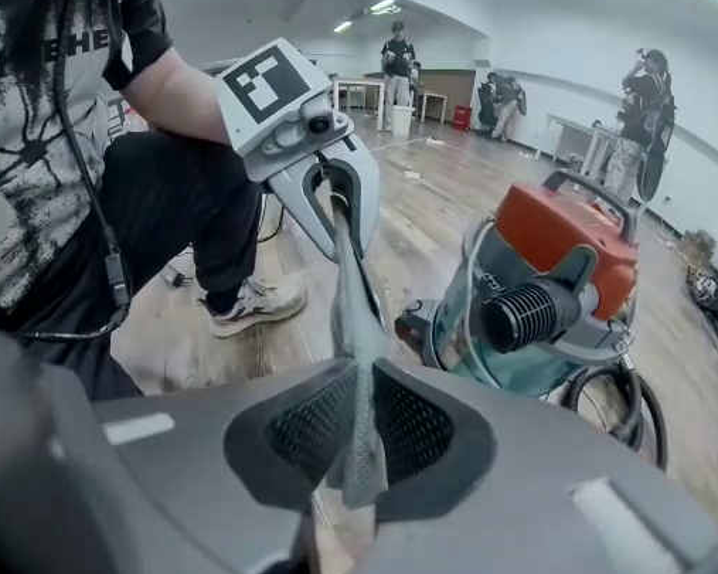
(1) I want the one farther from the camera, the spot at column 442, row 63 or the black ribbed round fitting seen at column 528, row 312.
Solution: The spot at column 442, row 63.
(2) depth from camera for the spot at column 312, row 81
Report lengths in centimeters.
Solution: 13.0 cm.
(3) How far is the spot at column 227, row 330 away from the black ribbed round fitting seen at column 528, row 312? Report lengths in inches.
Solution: 24.9 in.
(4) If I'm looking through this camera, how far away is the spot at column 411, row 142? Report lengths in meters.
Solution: 2.263 m.
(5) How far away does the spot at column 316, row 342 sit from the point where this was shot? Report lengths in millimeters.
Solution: 556 mm.
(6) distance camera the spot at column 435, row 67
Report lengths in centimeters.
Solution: 360.2 cm.
